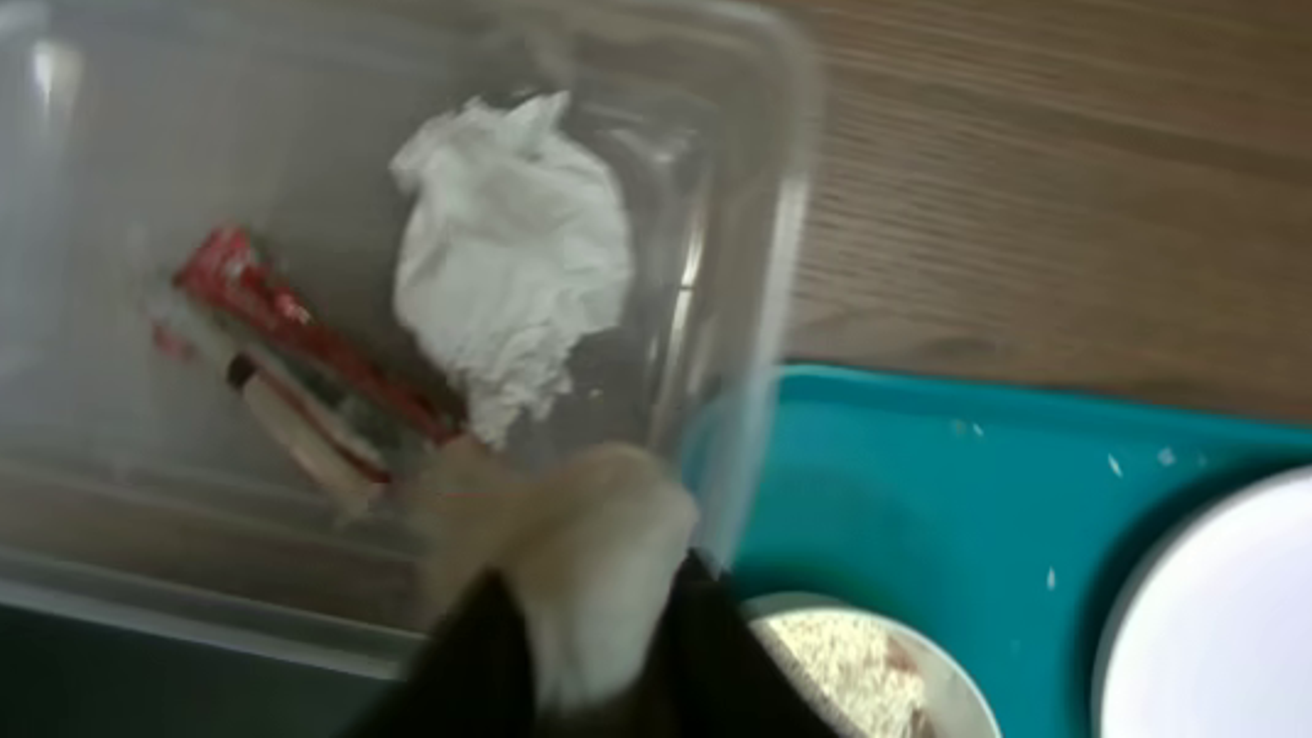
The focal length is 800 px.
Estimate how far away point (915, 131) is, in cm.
30.4
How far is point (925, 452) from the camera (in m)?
0.302
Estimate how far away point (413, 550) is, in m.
0.300
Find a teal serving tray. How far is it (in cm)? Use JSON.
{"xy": [964, 508], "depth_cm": 30.2}
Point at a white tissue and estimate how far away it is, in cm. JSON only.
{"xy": [513, 263], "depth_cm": 25.8}
